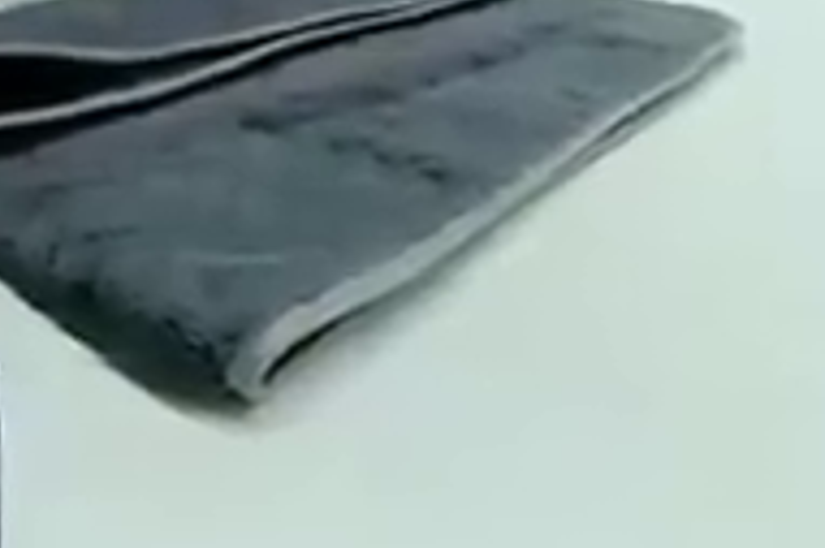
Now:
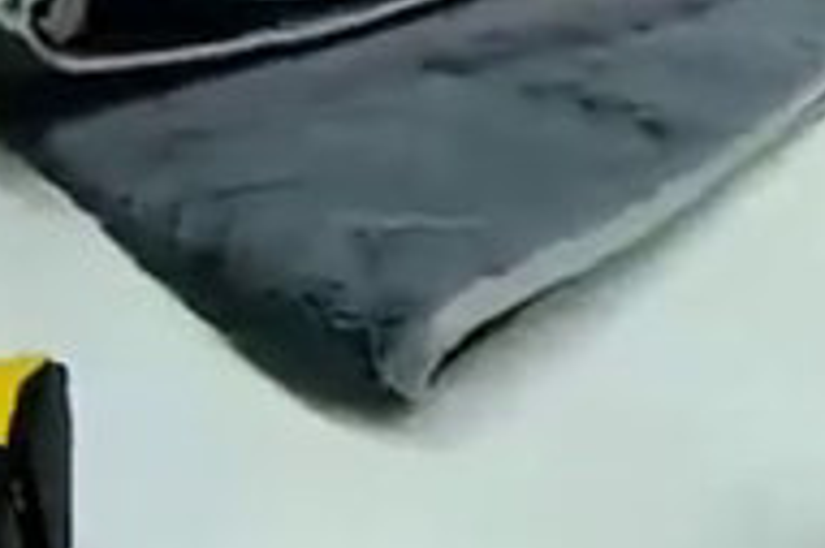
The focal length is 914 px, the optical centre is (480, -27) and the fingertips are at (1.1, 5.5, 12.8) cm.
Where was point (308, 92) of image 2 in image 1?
[151, 145]
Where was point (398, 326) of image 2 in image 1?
[237, 342]
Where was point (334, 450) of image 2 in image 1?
[192, 441]
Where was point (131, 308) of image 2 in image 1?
[17, 332]
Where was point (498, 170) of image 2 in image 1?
[306, 214]
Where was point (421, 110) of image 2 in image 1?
[242, 161]
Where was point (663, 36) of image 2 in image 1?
[449, 91]
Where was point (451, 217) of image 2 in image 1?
[271, 255]
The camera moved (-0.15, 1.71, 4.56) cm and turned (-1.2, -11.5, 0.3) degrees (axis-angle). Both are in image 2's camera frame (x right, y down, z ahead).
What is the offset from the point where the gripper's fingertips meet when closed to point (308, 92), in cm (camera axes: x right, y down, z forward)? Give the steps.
In image 1: (151, 145)
Lens distortion: too large to triangulate
Depth: about 24.9 cm
Right of the camera = (x - centre x) * depth / focal length = (308 - 480) * 24.9 / 914 = -4.7 cm
Down from the camera = (y - centre y) * depth / focal length = (92 - (-27)) * 24.9 / 914 = 3.2 cm
From the fingertips = (right, down, depth) - fingertips = (-4.7, 3.2, 24.9) - (1.1, 5.5, 12.8) = (-5.8, -2.3, 12.1) cm
Between the fingers? no
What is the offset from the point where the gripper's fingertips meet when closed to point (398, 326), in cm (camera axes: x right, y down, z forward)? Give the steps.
In image 1: (237, 342)
Lens distortion: too large to triangulate
Depth: about 14.5 cm
Right of the camera: about -1.4 cm
Down from the camera: about 6.0 cm
From the fingertips = (right, down, depth) - fingertips = (-1.4, 6.0, 14.5) - (1.1, 5.5, 12.8) = (-2.5, 0.5, 1.7) cm
Between the fingers? no
